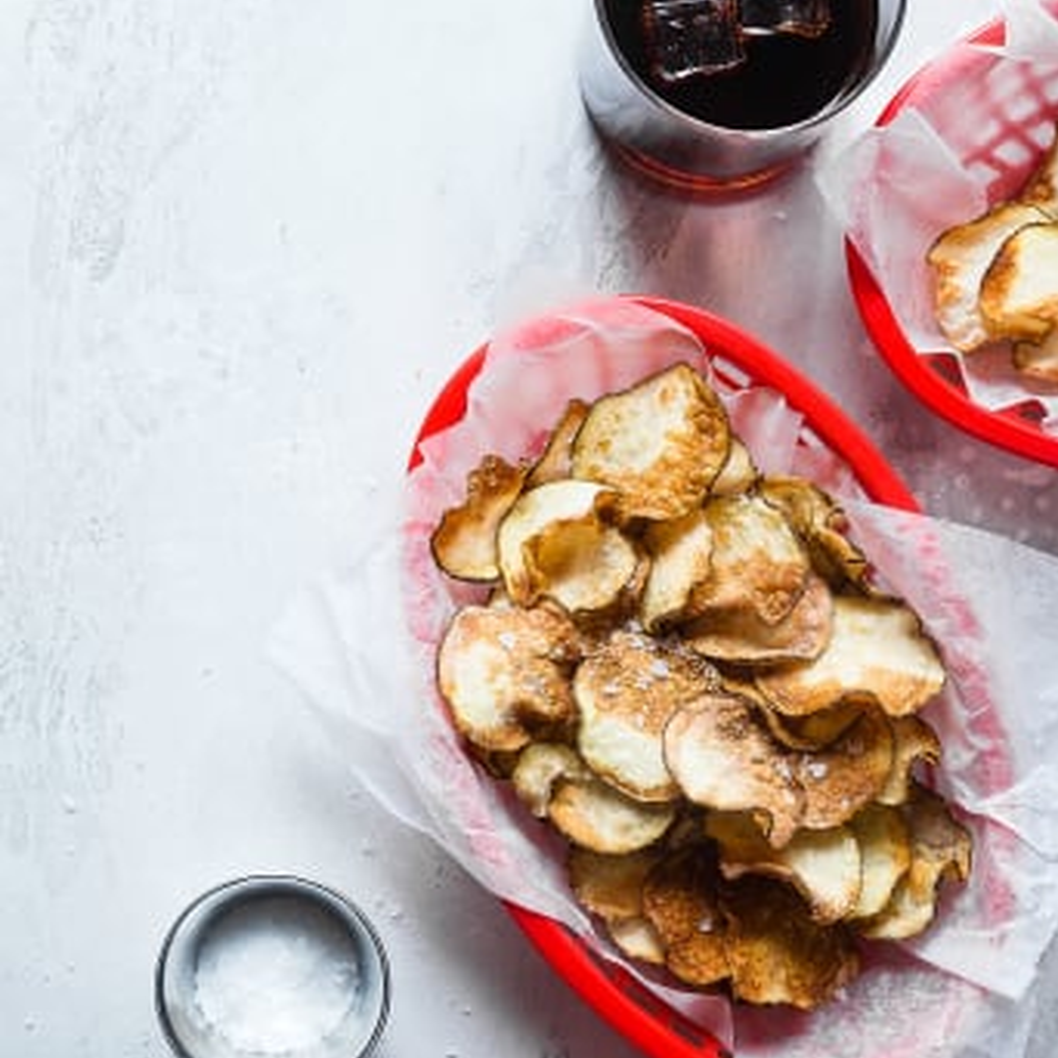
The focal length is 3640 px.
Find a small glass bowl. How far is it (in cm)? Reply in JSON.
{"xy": [273, 988], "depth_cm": 98.9}
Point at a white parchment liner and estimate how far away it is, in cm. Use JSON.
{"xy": [982, 722], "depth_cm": 99.3}
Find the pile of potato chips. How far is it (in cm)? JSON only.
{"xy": [697, 697], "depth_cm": 97.4}
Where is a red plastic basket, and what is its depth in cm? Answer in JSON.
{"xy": [564, 941], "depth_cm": 97.1}
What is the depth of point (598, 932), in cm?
98.5
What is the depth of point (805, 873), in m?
0.975
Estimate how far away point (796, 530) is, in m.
0.982
